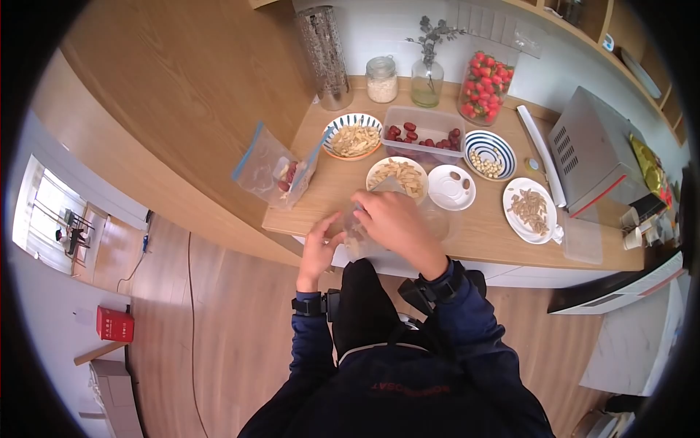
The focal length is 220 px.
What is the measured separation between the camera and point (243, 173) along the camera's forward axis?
0.471 m

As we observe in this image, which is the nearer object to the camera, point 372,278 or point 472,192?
point 472,192

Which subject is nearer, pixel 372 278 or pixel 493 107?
pixel 493 107

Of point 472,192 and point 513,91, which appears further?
point 513,91

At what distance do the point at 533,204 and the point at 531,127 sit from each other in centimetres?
28.9

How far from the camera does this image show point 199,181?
348 mm

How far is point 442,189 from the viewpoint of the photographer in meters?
0.532

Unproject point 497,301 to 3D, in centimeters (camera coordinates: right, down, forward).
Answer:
(82.2, 48.6, 104.6)

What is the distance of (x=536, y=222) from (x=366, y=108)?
0.630 m

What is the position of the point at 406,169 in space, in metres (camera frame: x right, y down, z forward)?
(0.129, -0.123, 0.549)

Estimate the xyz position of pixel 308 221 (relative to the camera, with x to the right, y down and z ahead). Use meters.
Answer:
(-0.118, 0.009, 0.550)

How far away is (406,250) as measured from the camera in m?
0.301

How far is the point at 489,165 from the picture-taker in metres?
0.526

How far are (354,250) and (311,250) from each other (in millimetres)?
113

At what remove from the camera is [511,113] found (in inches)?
23.09

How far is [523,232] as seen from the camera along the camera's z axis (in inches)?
17.74

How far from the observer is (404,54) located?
676 mm

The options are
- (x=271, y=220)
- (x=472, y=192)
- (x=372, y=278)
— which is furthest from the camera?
(x=372, y=278)

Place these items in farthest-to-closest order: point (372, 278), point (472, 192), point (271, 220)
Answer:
point (372, 278), point (271, 220), point (472, 192)

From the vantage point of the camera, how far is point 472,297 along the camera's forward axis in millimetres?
297

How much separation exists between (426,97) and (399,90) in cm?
9.8

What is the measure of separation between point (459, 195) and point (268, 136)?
1.686 feet

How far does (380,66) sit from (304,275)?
2.034ft
